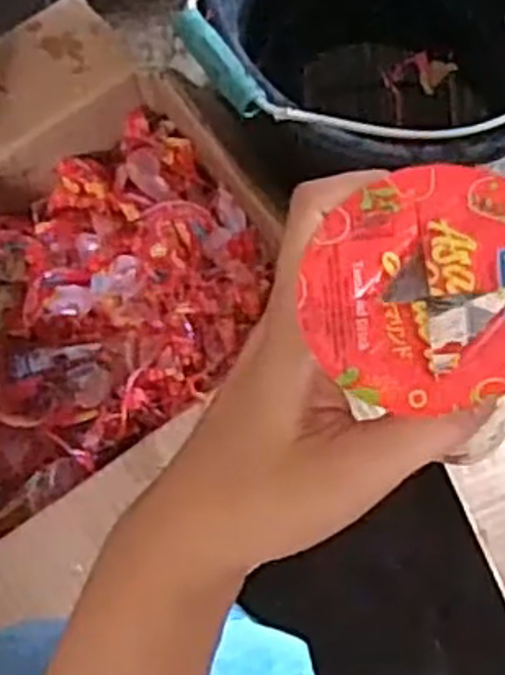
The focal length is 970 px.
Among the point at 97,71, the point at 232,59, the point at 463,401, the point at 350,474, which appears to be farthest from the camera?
the point at 97,71

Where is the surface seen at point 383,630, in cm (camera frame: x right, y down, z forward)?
(10.4, 23.2, 75.5)

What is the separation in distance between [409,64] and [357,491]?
601 mm

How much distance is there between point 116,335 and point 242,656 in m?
0.259

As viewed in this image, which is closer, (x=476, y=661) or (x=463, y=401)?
(x=463, y=401)

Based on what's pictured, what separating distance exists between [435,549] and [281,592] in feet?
0.416

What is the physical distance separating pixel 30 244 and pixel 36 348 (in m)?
0.087

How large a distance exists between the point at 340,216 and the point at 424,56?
57.3 centimetres

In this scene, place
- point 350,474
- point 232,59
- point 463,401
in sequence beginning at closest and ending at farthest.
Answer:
1. point 463,401
2. point 350,474
3. point 232,59

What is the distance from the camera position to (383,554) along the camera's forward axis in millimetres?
760

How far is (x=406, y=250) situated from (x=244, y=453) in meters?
0.073

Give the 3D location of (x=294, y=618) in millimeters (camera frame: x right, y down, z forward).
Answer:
(33, 220, 749)

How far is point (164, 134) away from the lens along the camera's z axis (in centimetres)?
79.7

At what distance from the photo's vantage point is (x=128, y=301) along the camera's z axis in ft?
2.484

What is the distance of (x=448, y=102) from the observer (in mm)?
807

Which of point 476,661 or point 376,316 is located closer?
point 376,316

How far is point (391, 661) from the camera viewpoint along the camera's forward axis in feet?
2.467

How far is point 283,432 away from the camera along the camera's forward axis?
10.59 inches

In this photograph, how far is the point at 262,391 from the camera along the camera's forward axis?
273 mm

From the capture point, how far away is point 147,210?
75.7 centimetres

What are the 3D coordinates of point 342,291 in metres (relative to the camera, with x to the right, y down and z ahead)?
(0.025, -0.012, 0.263)

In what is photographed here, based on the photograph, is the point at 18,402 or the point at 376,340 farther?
the point at 18,402

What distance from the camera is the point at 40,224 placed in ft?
2.558
